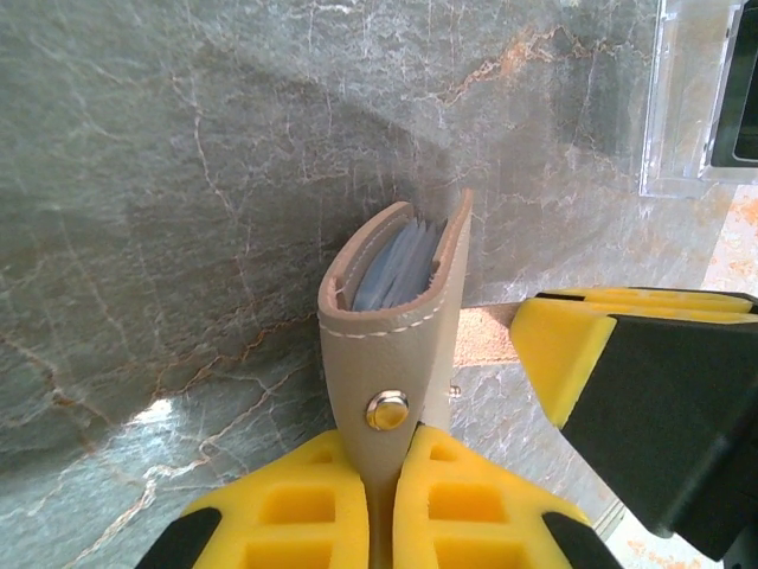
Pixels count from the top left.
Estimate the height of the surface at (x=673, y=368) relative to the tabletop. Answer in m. 0.069 metres
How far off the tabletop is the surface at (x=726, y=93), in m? 0.027 metres
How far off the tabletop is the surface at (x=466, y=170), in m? 0.000 metres
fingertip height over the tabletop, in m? 0.034 metres
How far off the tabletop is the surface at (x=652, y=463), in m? 0.071 metres
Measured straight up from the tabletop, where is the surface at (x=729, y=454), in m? 0.084 metres
